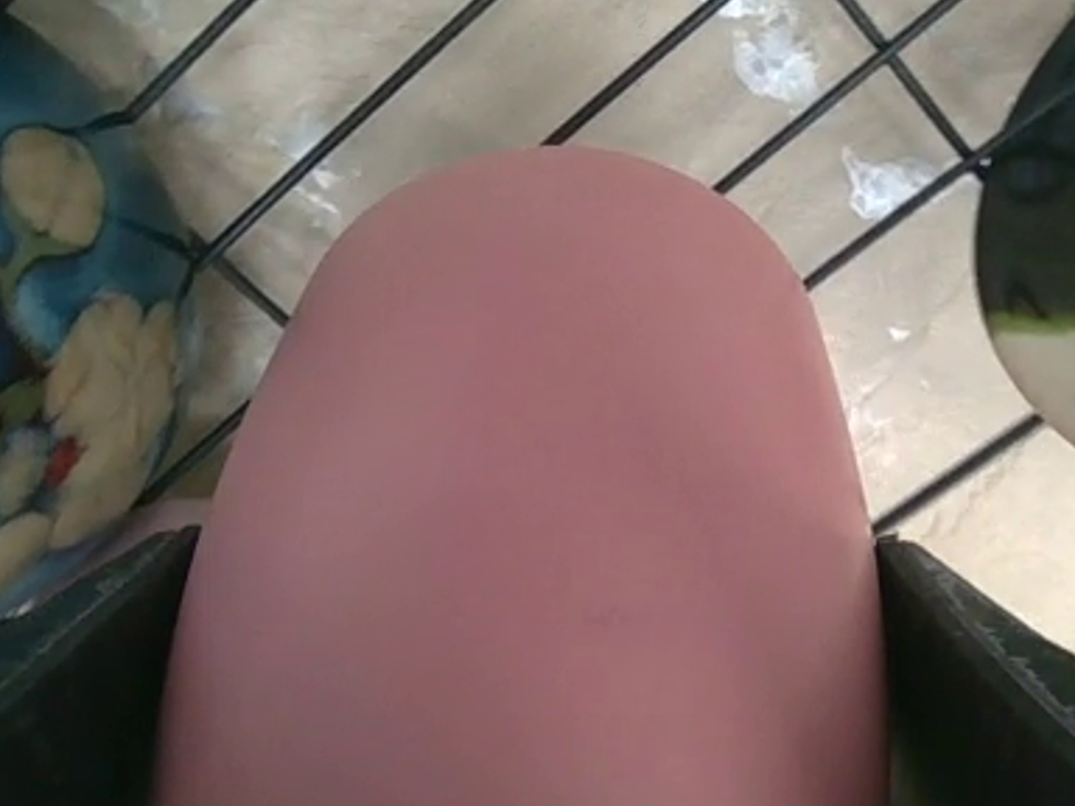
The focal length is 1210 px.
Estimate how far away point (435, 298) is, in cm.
13.2
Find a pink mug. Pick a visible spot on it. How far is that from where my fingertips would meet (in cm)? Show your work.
Where the fingertips would meet: at (543, 561), depth ≈ 14.8 cm
Pink mug: at (524, 726), depth ≈ 9.4 cm
Forward = object depth - fingertip depth = 9.4 - 14.8 = -5.4 cm
Right of the fingertips ≈ 0.1 cm
Down from the fingertips ≈ 0.4 cm
Distance = √(forward² + right² + down²) = √((-5.4)² + 0.1² + 0.4²) = 5.4 cm
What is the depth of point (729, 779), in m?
0.097
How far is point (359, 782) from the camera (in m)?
0.092
